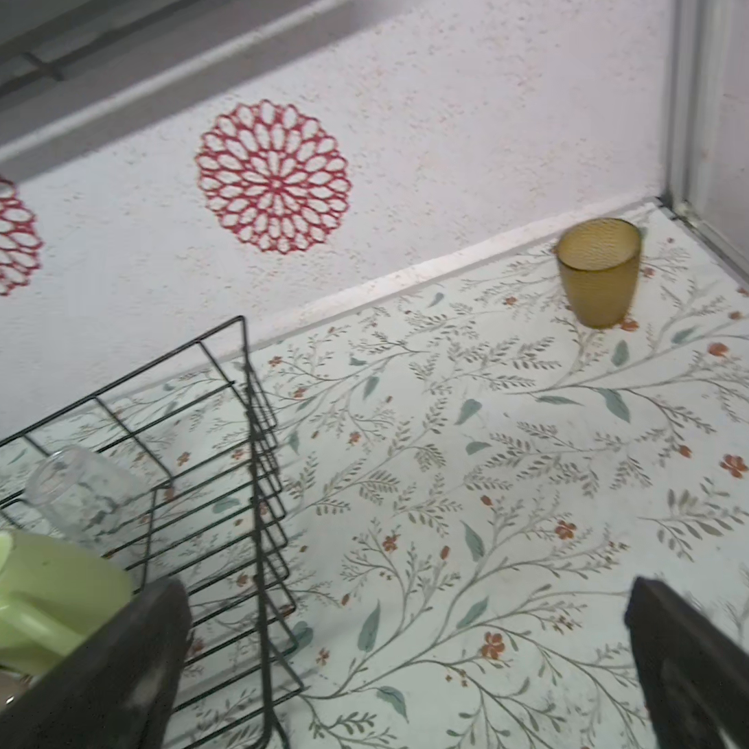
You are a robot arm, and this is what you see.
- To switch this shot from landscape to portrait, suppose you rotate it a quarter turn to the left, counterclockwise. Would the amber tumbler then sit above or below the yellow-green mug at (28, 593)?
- Above.
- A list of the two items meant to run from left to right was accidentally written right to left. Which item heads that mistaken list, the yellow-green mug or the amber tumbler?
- The amber tumbler.
